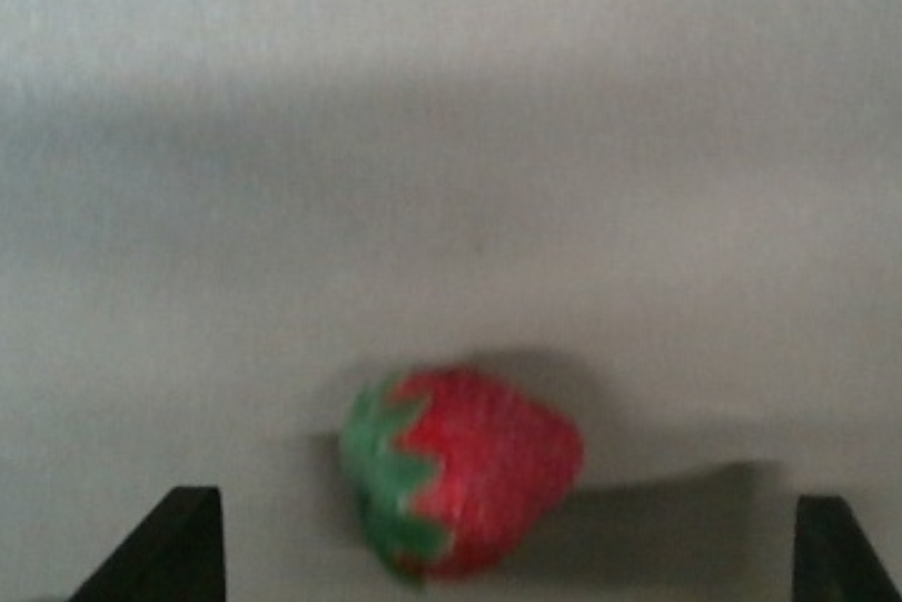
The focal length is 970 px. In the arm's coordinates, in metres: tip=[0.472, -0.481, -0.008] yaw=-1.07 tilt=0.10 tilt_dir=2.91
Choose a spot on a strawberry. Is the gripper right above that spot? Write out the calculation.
Strawberry: pixel (454, 460)
Going straight down, the gripper lands at: (510, 551)
Error right in the picture ≈ -0.004 m
Error up in the picture ≈ 0.028 m
Picture right, in the arm's axes = (cos(yaw), sin(yaw)) = (cos(-1.07), sin(-1.07)) = (0.480, -0.877)
Picture up, in the arm's axes = (-sin(yaw), cos(yaw)) = (0.877, 0.480)
Move = error right · picture right + error up · picture up = -0.004 · (0.480, -0.877) + 0.028 · (0.877, 0.480) = (0.023, 0.017) m
Target = tip + move = (0.472, -0.481) + (0.023, 0.017) = (0.495, -0.464) m
Distance to move = √(0.023² + 0.017²) = 0.029 m
Lined up (within 0.02 m)? 0.029 ≥ 0.02, so no
